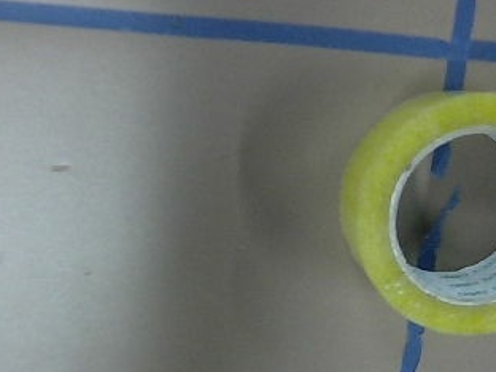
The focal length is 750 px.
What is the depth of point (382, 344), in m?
0.406
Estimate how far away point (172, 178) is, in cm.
37.8
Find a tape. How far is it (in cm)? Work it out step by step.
Location: (487, 298)
Endpoints: (469, 93), (469, 333)
Size in pixels = 333 - 93 = 240 px
Actual size ≈ 11.6 cm
Distance = focal length × actual size / size in pixels = 750 × 11.6 / 240 = 36.2 cm
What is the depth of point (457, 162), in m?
0.385
